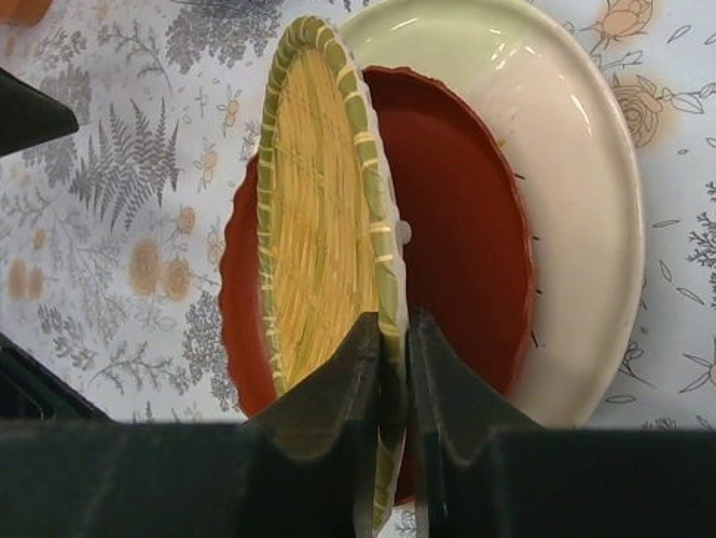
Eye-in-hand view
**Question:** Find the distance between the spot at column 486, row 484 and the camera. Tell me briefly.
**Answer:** The spot at column 486, row 484 sits 1.3 inches from the camera.

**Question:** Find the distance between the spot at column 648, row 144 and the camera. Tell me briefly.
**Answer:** The spot at column 648, row 144 sits 8.0 inches from the camera.

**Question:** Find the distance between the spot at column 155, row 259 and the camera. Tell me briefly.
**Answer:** The spot at column 155, row 259 sits 16.1 inches from the camera.

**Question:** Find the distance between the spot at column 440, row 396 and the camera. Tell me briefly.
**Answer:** The spot at column 440, row 396 sits 3.5 inches from the camera.

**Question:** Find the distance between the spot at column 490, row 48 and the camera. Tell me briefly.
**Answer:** The spot at column 490, row 48 sits 8.4 inches from the camera.

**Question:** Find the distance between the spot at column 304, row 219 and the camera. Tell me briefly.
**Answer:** The spot at column 304, row 219 sits 9.4 inches from the camera.

